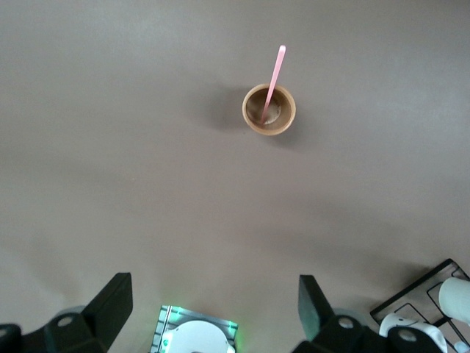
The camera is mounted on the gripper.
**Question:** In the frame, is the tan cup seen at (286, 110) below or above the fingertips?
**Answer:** In the frame, the tan cup seen at (286, 110) is above the fingertips.

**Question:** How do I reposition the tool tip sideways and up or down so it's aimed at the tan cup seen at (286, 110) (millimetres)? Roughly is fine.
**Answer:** Slide 99 millimeters right and 136 millimeters up.

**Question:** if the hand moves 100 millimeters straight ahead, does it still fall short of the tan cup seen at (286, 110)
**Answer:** Yep

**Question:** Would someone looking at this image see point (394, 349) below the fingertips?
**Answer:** Yep.

